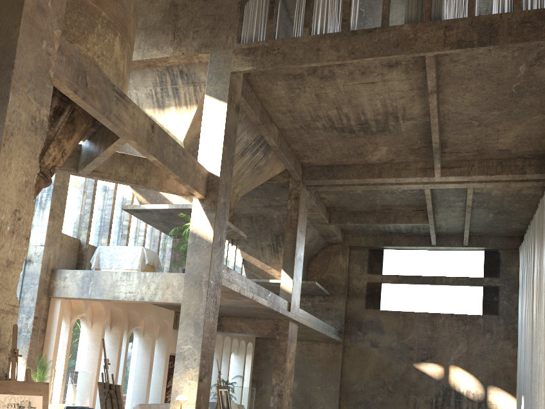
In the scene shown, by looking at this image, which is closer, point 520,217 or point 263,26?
point 263,26

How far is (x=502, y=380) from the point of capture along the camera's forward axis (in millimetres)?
24947

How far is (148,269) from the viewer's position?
1457 cm

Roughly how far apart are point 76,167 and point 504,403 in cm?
2147

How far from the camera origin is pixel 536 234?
20.6 m

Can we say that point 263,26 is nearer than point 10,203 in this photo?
No

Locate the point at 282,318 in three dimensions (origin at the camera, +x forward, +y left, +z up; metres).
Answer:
(18.94, -0.33, -3.85)

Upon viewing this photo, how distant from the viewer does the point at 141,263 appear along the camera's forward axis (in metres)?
14.3

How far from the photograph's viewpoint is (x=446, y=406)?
25.3m

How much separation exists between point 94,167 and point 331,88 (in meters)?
6.73

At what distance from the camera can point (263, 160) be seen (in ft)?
62.7

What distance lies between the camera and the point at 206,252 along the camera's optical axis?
12621 mm

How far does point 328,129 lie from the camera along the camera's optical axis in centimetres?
1767

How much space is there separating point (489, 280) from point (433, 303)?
94.7ft

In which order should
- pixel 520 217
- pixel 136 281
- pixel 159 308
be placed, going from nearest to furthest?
pixel 136 281
pixel 159 308
pixel 520 217

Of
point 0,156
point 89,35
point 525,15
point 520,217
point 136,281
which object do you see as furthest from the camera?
point 520,217

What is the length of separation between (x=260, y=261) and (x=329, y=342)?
5.36 m

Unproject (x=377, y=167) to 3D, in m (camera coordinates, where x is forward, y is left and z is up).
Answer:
(19.85, -3.57, 1.23)

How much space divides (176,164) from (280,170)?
892 cm

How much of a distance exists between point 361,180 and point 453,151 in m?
3.16

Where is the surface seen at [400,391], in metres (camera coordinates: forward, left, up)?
(26.03, -6.11, -8.84)

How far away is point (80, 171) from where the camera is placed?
471 inches
